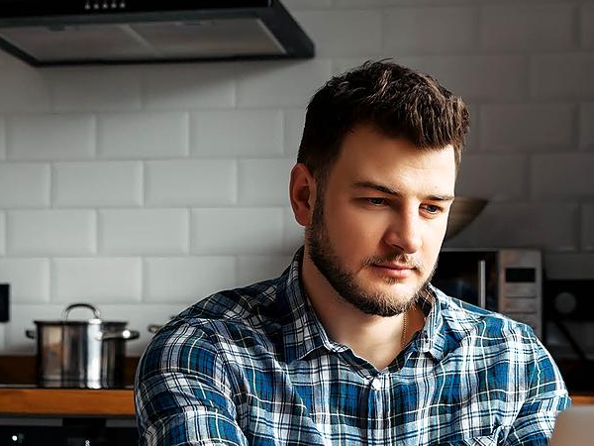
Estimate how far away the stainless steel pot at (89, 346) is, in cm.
287.9
